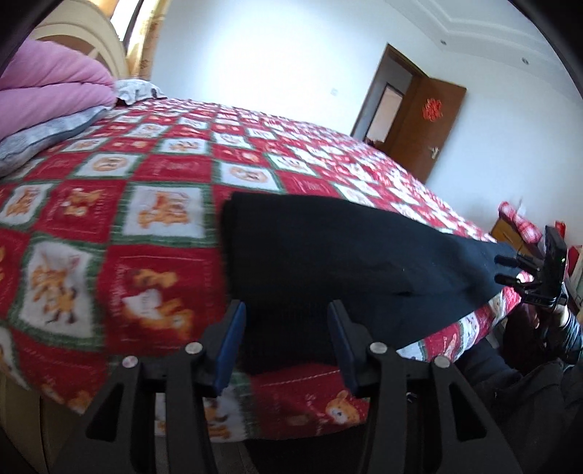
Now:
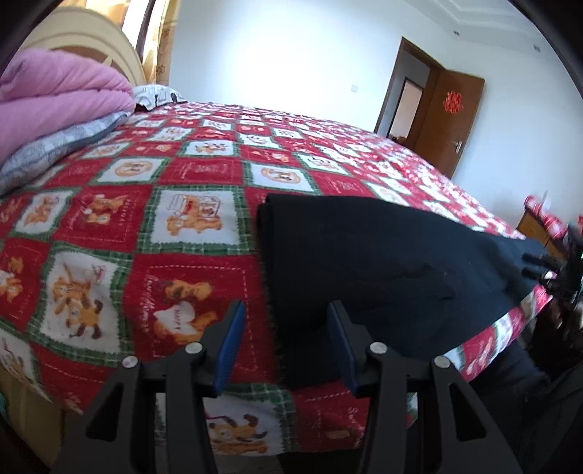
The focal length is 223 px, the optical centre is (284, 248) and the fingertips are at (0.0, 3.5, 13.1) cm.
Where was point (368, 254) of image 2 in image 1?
[326, 252]
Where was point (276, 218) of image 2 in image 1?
[240, 215]
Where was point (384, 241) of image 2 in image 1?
[343, 239]
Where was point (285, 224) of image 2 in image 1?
[247, 220]
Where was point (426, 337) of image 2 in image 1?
[383, 331]
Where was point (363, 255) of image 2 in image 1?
[321, 253]
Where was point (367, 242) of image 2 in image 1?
[326, 240]
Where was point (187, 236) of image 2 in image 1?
[157, 229]
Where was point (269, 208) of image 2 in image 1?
[233, 205]
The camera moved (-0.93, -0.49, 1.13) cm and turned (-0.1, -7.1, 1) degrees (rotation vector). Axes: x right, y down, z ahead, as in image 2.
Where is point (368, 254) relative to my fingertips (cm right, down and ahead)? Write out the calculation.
Same point in image 1: (326, 252)
Lens distortion: too large to triangulate
Depth by eye ≈ 17.0 cm
Right of the camera ≈ 6.7 cm
Down from the camera ≈ 0.5 cm
From the fingertips = (right, down, depth) − fingertips = (6.7, 0.5, 17.0) − (0.0, 3.5, 13.1) = (6.7, -3.0, 3.9) cm
Between the fingers? no
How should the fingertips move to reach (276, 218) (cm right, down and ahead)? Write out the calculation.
Same point in image 1: (240, 215)
Lens distortion: too large to triangulate
Depth by eye ≈ 17.3 cm
Right of the camera = (x − centre x) × depth ÷ focal length = (276 − 284) × 17.3 ÷ 223 = -0.6 cm
Down from the camera = (y − centre y) × depth ÷ focal length = (218 − 248) × 17.3 ÷ 223 = -2.3 cm
From the fingertips = (right, down, depth) − fingertips = (-0.6, -2.3, 17.3) − (0.0, 3.5, 13.1) = (-0.6, -5.8, 4.2) cm
Between the fingers? no
